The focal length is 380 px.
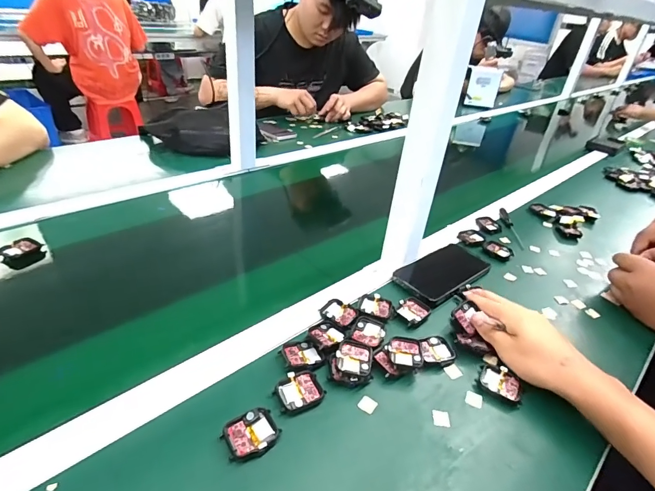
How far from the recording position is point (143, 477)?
31.5cm

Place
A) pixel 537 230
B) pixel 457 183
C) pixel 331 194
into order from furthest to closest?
pixel 457 183, pixel 331 194, pixel 537 230

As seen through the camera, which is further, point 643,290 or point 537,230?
point 537,230

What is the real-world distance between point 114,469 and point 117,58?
2697 millimetres

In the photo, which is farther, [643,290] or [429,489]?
[643,290]

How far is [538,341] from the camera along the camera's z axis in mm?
413

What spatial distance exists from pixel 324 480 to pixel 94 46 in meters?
2.745

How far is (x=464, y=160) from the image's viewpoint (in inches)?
80.20

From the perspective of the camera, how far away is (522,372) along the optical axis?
0.415m

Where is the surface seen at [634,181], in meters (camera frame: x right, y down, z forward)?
(0.795, -0.165, 0.989)

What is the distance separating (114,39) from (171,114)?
191.9cm

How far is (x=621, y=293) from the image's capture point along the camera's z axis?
0.561 m

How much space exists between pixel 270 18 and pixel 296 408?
3.893 feet

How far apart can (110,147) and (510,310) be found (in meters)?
1.634

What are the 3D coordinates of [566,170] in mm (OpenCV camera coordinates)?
(716, -226, 1146)

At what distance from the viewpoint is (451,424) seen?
0.379m

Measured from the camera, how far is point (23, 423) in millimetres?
360

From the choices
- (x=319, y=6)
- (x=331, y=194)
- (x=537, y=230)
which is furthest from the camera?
(x=331, y=194)

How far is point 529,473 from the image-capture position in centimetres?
34.9

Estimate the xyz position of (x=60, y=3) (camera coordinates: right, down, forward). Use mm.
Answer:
(-1471, -1333, 2110)

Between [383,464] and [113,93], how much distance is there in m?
2.742

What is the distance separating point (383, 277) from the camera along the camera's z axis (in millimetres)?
557

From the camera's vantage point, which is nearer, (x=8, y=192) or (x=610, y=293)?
(x=610, y=293)
